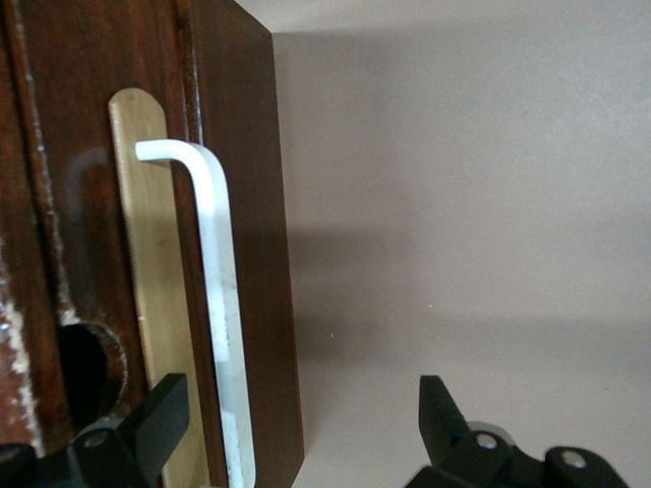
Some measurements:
which is deeper the surface at (203, 372) or the light-wood strip at (152, 285)
surface at (203, 372)
Tell me if the handle at (219, 325) is beyond 250 millimeters from the camera.
No.
Range to the surface at (462, 113) in mm?
264
What distance is there between the light-wood strip at (152, 285) and the handle at (219, 325) in mm?
31
Can you tell if the surface at (517, 240) is more than 200 millimeters away from the camera?
Yes.
Distance from the surface at (203, 372) to the surface at (172, 415) in mm?
50
In this image, which is closer: the surface at (18, 463) or the surface at (292, 264)?
surface at (18, 463)
How far is the surface at (172, 415) from where the picture was taken in mm?
135
